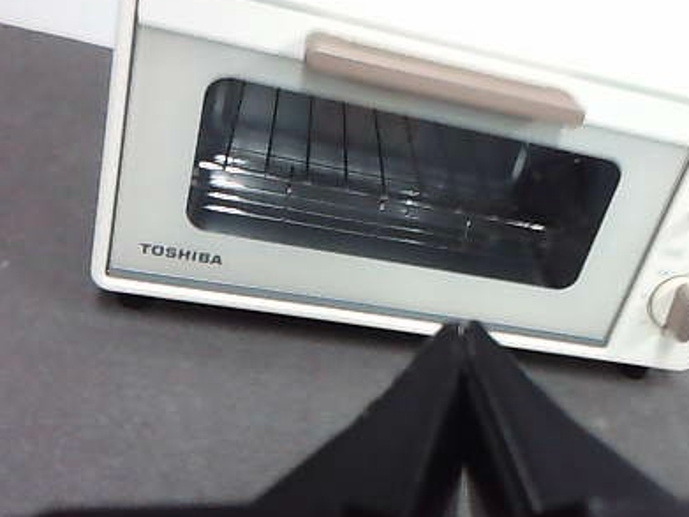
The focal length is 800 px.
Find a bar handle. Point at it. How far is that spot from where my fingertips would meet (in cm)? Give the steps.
Where the fingertips would meet: at (466, 378), depth ≈ 12.3 cm
Bar handle: at (335, 57), depth ≈ 35.7 cm
Forward = object depth − fingertip depth = 35.7 − 12.3 = 23.4 cm
Right of the fingertips ≈ -5.7 cm
Down from the fingertips ≈ -8.7 cm
Straight-line distance = √(forward² + right² + down²) = √(23.4² + (-5.7)² + (-8.7)²) = 25.6 cm
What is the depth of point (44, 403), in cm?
37.6
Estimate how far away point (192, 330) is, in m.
0.448
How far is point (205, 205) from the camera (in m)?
0.414
